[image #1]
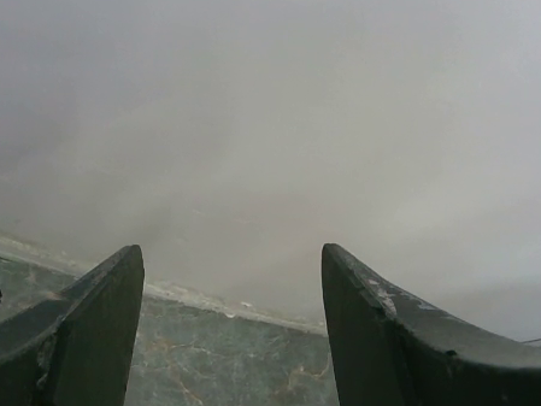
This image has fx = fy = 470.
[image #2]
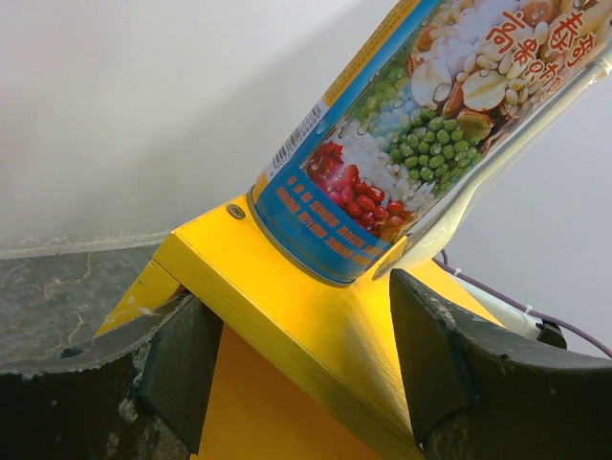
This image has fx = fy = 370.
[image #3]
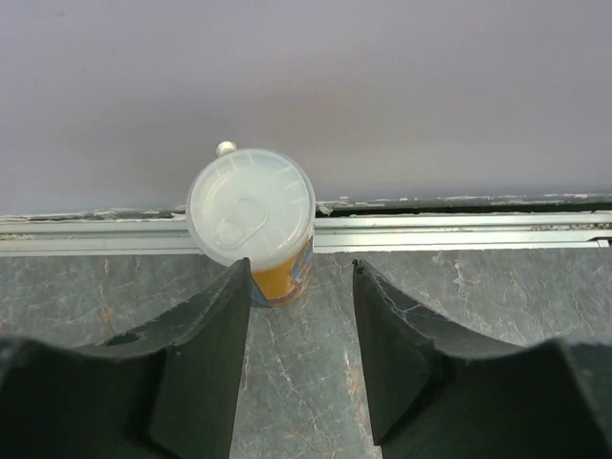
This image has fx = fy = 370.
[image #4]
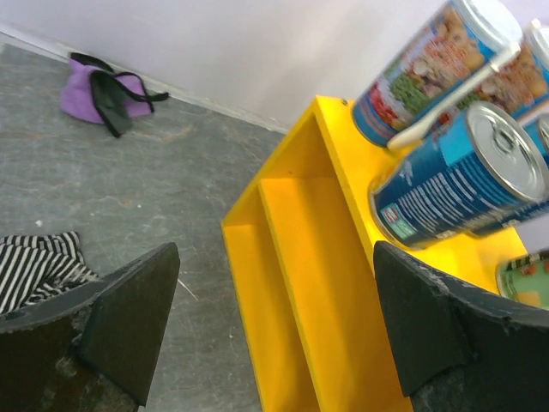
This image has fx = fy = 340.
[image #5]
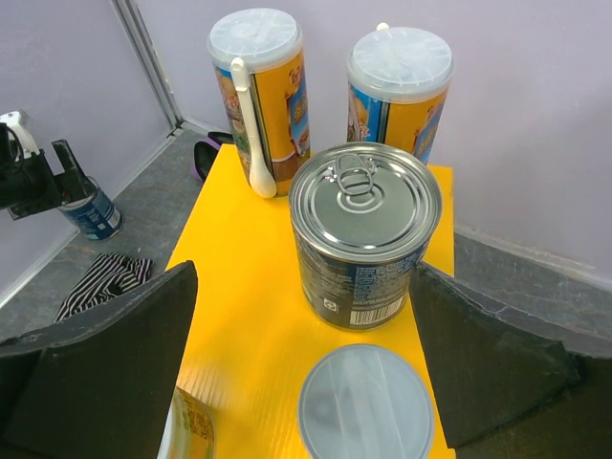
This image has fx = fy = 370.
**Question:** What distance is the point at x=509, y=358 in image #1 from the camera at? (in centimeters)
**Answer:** 6.6 centimetres

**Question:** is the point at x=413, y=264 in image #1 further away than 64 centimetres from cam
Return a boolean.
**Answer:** false

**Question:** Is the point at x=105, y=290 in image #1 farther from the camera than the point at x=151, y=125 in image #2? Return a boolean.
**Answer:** false

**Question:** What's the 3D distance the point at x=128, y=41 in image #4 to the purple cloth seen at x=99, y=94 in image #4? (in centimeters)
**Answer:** 14.1 centimetres

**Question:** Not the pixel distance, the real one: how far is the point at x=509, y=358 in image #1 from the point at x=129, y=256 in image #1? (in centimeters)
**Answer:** 9.5 centimetres

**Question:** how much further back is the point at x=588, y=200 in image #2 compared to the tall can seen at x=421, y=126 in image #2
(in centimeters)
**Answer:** 51.1 centimetres

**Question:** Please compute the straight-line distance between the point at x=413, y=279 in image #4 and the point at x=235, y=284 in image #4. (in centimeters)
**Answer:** 50.5 centimetres

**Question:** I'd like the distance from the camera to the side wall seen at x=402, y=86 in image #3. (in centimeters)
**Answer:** 22.8 centimetres

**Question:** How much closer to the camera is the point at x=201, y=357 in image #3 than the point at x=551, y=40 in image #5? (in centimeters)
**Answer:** 34.6 centimetres

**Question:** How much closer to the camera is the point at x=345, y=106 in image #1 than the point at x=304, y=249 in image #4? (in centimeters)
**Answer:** 21.0 centimetres

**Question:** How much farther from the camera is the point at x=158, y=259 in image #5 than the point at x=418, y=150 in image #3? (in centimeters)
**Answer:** 42.7 centimetres

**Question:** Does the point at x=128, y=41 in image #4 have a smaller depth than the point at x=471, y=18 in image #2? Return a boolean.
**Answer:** false

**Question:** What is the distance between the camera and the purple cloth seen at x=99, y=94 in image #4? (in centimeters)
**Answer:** 54.5 centimetres

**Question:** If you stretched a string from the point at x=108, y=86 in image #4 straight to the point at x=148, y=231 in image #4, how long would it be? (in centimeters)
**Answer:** 25.1 centimetres

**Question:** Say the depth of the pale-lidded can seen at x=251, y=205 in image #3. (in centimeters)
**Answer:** 18.8 centimetres

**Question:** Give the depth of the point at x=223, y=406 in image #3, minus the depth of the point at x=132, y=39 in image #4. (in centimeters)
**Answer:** -51.2 centimetres

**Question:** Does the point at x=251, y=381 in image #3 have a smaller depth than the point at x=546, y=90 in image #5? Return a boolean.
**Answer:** true

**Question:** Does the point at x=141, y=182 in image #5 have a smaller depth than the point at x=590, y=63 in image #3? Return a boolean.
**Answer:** false

